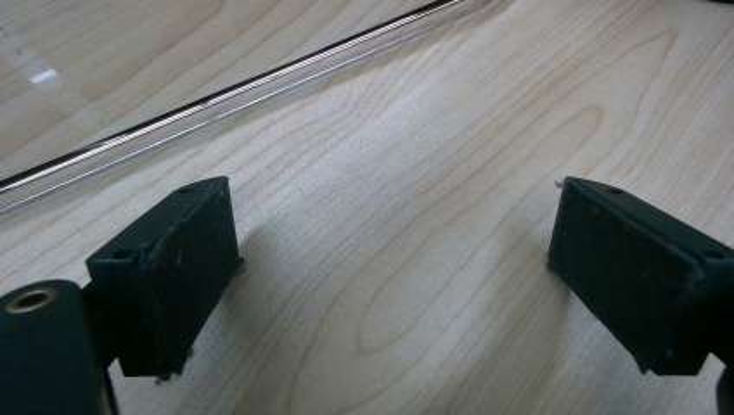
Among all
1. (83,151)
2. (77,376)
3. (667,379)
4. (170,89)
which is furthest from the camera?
(170,89)

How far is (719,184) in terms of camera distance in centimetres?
13.9

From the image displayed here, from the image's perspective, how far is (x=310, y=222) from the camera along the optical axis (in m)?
0.132

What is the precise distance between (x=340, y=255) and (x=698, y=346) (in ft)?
0.299

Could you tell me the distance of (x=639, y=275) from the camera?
74 millimetres

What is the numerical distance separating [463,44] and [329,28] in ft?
0.201

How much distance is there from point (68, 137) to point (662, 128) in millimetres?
236

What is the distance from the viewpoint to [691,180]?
0.456ft

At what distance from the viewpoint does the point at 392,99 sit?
6.09 inches

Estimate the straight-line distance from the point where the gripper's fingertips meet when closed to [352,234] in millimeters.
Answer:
23

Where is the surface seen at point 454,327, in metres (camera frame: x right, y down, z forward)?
(0.028, 0.038, 0.117)

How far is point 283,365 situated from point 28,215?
0.352 feet

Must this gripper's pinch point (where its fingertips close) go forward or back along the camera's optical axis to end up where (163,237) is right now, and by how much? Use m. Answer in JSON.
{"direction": "back", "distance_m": 0.044}

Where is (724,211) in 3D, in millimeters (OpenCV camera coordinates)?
(129, 2, 134)

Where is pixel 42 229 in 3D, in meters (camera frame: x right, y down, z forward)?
(-0.113, 0.008, 0.130)

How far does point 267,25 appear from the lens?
17.4cm

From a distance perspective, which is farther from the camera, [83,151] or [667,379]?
[83,151]

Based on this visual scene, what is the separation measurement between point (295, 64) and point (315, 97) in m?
0.015

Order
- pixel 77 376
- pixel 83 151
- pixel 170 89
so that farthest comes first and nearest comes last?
pixel 170 89, pixel 83 151, pixel 77 376

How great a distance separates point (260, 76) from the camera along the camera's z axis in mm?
146

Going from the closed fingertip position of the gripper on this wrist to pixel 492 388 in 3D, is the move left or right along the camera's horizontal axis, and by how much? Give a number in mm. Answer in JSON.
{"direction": "right", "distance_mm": 27}

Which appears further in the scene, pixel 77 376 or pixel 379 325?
pixel 379 325

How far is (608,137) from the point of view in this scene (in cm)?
14.7

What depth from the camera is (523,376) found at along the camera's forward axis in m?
0.111

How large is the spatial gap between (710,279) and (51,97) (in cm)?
21.8

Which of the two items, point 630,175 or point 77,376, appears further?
point 630,175

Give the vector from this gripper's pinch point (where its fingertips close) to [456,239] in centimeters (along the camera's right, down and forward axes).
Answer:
(2.1, 0.5, 1.7)
